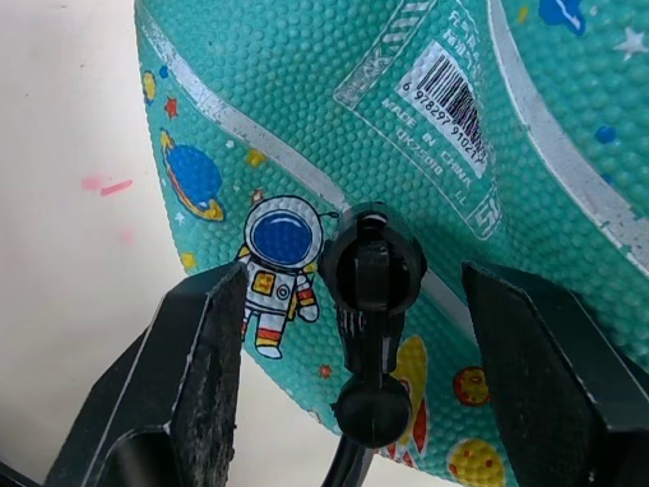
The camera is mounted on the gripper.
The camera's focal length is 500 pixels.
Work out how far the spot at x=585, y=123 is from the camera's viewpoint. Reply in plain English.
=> I'd say 7.2 centimeters.
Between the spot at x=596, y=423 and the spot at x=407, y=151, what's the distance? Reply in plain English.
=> Approximately 7.1 centimeters.
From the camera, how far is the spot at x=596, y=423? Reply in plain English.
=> About 6.2 centimeters from the camera.
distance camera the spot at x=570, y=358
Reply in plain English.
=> 7.0 centimeters, roughly.
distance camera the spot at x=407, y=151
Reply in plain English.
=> Somewhere near 11.6 centimeters.
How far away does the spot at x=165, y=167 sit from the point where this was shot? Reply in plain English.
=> Close to 12.9 centimeters.
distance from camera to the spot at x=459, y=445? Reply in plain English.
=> It's about 10.9 centimeters away.
